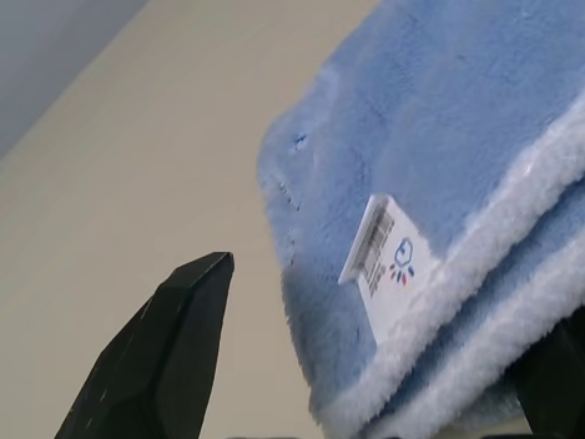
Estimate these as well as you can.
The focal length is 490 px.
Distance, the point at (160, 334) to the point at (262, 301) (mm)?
around 153 mm
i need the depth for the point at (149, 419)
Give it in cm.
around 7.8 cm
